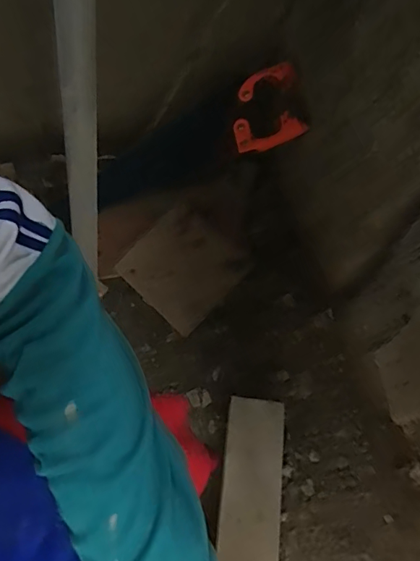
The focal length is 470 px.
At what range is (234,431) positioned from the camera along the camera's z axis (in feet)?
2.179

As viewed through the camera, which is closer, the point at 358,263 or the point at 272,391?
the point at 358,263

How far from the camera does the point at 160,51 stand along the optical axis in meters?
0.832

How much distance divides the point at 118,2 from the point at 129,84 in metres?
0.196

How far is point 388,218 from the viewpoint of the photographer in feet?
1.832

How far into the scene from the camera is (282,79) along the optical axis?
2.403 ft

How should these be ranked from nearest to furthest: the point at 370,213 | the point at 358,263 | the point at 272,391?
the point at 370,213, the point at 358,263, the point at 272,391

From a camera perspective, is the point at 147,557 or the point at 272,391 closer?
the point at 147,557

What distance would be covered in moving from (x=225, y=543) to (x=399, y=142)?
51.1 cm

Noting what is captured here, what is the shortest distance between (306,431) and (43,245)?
0.527m

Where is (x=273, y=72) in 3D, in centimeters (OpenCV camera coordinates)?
(9.8, -32.5, 73.4)

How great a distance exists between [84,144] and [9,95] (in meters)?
0.405

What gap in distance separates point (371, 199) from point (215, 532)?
1.492ft

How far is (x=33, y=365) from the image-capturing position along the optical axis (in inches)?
10.87

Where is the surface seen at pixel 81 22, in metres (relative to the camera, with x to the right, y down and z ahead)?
(-0.083, -0.166, 0.294)

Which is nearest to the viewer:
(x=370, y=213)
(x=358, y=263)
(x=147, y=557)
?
(x=147, y=557)

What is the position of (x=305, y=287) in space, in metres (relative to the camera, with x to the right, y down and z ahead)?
(0.149, 0.011, 0.752)

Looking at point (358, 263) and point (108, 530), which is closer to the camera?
point (108, 530)

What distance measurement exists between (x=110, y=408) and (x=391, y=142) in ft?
1.385

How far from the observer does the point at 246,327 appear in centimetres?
75.8

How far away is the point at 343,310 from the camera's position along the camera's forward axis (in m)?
0.703

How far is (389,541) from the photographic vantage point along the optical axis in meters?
0.625

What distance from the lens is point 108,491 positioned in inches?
10.27
